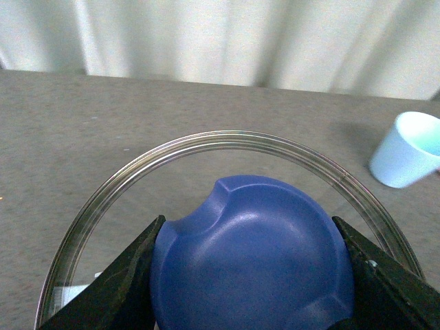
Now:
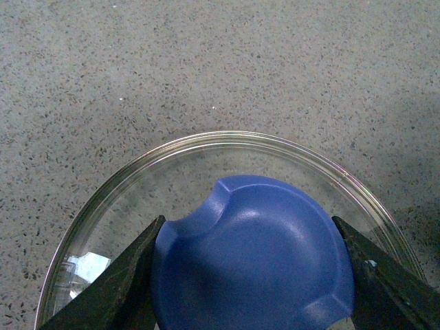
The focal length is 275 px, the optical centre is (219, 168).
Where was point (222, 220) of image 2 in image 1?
moved
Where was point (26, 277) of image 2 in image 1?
out of view
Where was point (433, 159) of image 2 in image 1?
hidden
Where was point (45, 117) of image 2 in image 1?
out of view
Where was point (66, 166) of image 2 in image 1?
out of view
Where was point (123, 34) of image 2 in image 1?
out of view
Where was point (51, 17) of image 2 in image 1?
out of view
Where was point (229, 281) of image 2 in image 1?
moved
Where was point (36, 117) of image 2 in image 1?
out of view
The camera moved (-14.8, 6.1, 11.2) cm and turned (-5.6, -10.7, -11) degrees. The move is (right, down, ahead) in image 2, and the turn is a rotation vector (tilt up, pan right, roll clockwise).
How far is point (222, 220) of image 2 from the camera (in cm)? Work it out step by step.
In image 1: it moved, so can't triangulate
Estimated depth ≈ 8.8 cm
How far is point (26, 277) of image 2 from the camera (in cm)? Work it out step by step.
In image 1: out of view, so can't triangulate
Estimated depth ≈ 13.3 cm
